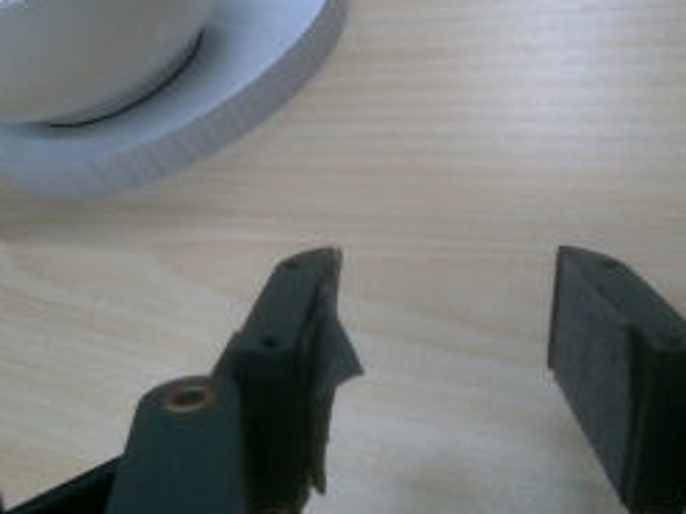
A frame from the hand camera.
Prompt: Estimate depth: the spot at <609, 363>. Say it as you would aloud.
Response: Eight centimetres.

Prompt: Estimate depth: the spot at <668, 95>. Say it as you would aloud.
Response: Sixteen centimetres.

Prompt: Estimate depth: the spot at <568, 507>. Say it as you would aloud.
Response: Eleven centimetres.

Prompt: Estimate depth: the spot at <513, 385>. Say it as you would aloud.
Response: Thirteen centimetres.

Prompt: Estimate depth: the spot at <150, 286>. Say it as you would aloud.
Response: Eighteen centimetres.

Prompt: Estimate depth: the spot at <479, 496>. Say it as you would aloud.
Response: Twelve centimetres.

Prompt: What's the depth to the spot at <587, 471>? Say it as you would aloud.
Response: Eleven centimetres.

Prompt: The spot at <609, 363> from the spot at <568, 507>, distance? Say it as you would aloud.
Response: Five centimetres.

